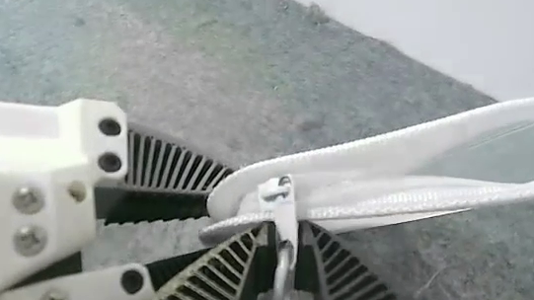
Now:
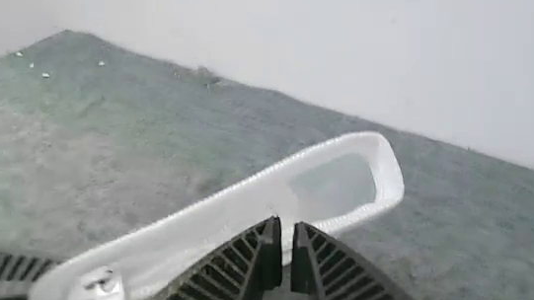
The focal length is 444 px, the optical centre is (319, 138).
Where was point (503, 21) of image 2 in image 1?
out of view
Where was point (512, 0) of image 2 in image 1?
out of view
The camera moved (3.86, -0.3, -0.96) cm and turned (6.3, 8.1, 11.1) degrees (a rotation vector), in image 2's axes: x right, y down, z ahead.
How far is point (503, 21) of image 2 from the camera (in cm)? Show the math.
Same point in image 1: out of view, so can't triangulate
Depth ≈ 42.6 cm
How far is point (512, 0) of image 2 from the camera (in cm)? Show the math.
Same point in image 1: out of view, so can't triangulate
Depth ≈ 41.3 cm
